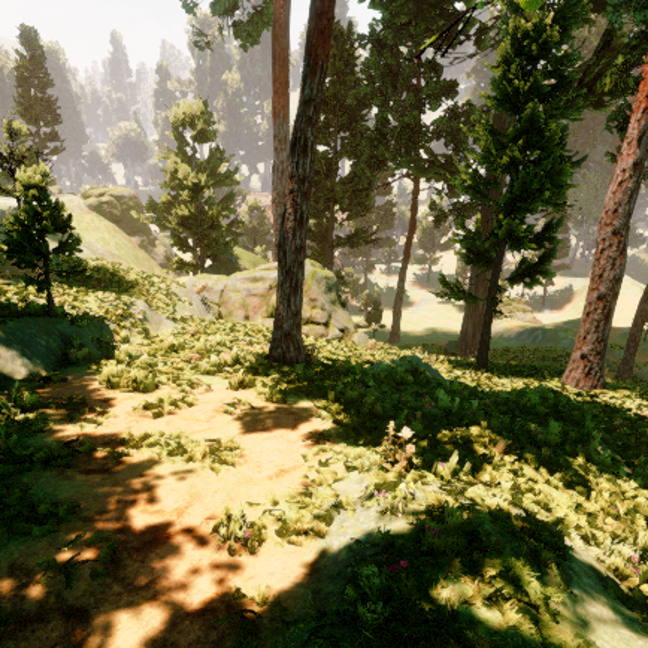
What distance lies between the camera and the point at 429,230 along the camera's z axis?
78735mm

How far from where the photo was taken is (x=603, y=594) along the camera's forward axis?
4.56 m

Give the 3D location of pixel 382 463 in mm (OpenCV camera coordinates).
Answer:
(883, 2105, 7122)

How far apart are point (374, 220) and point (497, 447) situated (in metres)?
62.6

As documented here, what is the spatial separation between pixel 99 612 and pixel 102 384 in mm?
6549

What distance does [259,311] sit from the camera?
24089mm

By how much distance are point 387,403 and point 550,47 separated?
14046mm

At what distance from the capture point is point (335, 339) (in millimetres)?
22644

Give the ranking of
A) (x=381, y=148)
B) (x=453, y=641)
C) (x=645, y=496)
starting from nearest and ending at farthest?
(x=453, y=641)
(x=645, y=496)
(x=381, y=148)

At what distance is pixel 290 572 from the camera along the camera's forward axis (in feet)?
16.7

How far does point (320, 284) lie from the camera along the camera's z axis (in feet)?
78.7

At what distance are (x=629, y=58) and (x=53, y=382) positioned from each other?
1011 inches

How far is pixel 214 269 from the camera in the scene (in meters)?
33.6

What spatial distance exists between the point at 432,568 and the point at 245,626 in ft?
6.01

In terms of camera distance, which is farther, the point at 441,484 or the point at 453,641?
the point at 441,484

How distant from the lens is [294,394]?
10.4m

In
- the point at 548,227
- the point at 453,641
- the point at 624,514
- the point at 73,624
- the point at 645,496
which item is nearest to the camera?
the point at 453,641

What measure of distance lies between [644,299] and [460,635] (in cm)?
2785

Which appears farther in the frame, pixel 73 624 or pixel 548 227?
pixel 548 227

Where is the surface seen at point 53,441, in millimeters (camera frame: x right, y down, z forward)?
(-4459, 1935, 7800)

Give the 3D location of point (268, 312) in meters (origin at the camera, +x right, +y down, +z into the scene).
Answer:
(-2.77, -0.52, 23.56)

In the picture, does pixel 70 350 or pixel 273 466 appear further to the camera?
pixel 70 350

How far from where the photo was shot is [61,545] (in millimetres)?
5403
